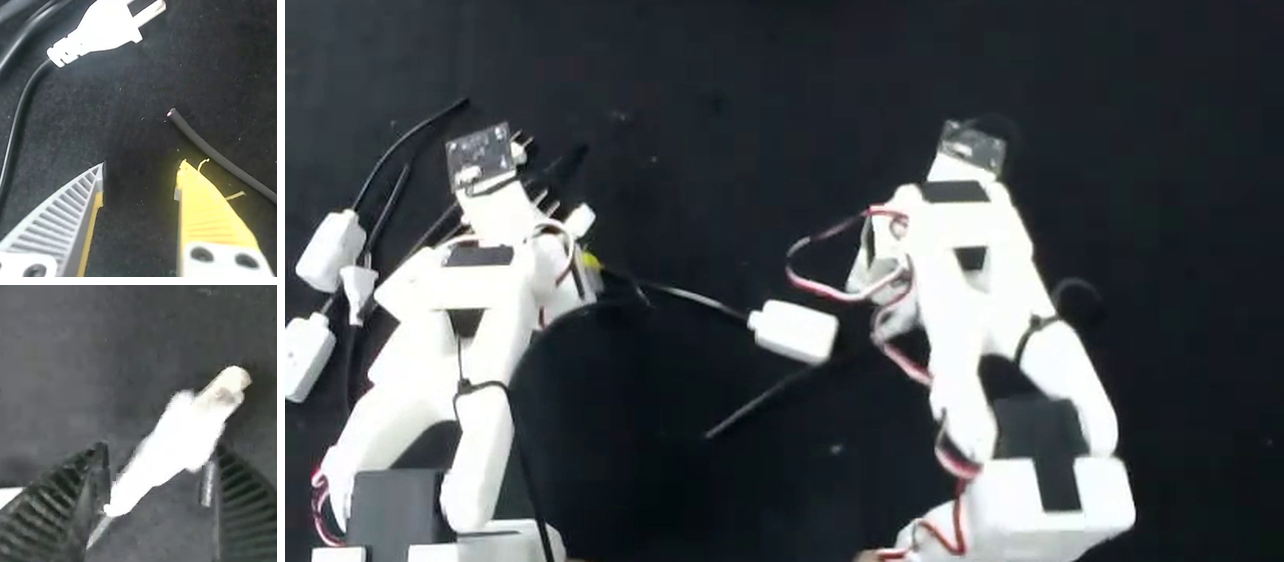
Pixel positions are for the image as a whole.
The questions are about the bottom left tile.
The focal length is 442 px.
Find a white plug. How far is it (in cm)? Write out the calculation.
Position in the image: (176, 437)
Endpoints: (154, 427), (205, 464)
Apparent span = sqrt((205 - 154)^2 + (464 - 427)^2) = 63 px
Actual span ≈ 1.8 cm
Distance from the camera = focal length * actual span / apparent span = 442 * 1.8 / 63 = 12.6 cm
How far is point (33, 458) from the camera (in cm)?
13.5
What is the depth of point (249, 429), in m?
0.125
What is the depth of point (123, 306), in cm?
11.2
